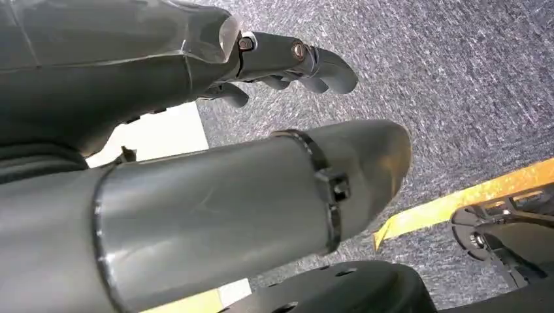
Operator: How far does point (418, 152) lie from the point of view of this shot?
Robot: ~57.3 centimetres
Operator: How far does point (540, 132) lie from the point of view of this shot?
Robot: ~42.9 centimetres
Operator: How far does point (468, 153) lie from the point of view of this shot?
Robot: ~50.5 centimetres
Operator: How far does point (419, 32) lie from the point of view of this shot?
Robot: ~54.5 centimetres
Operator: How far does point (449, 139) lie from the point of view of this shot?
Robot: ~52.6 centimetres
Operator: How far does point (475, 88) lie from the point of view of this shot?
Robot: ~48.6 centimetres
